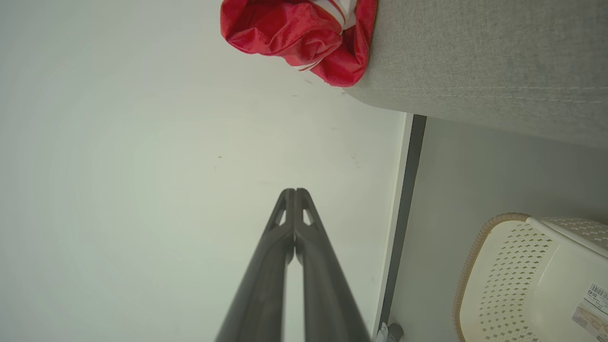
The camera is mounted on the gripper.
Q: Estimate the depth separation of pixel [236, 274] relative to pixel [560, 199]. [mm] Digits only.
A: 455
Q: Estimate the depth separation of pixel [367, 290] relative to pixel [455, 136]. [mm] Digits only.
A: 370
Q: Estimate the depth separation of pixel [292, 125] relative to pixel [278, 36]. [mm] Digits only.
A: 414
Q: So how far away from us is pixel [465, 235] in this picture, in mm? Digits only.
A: 567
